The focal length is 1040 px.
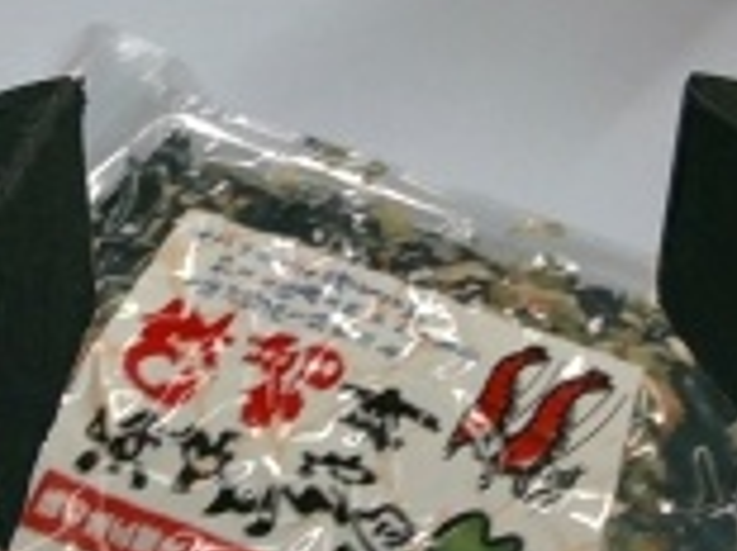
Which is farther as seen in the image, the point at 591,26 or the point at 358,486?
the point at 591,26

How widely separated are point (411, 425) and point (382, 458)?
0.011m

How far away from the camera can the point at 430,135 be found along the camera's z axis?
31.3cm

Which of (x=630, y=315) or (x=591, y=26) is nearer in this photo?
(x=630, y=315)

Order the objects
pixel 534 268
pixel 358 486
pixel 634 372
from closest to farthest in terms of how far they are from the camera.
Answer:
pixel 358 486
pixel 634 372
pixel 534 268

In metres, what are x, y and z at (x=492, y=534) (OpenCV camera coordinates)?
(0.025, 0.053, 0.218)

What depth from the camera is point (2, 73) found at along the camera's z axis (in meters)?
0.315

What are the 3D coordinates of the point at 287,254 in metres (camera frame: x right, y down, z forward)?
(-0.021, -0.006, 0.262)

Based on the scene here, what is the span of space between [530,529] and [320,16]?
0.194m

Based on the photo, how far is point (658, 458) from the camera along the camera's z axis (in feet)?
0.774

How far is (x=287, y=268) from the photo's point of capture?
259 millimetres

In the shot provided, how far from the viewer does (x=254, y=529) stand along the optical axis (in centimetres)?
21.3

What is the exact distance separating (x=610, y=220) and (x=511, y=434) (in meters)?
0.088

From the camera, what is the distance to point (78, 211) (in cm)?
10.2

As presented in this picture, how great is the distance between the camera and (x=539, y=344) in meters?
0.253

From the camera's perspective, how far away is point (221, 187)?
276mm

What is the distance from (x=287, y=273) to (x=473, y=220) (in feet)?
0.179

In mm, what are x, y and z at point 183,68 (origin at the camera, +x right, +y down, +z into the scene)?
(-57, -63, 309)

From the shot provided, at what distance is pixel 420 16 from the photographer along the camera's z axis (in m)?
0.349

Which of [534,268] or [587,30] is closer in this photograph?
[534,268]

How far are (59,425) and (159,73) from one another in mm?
123

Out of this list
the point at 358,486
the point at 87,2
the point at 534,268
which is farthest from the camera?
the point at 87,2

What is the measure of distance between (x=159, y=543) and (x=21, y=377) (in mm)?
132
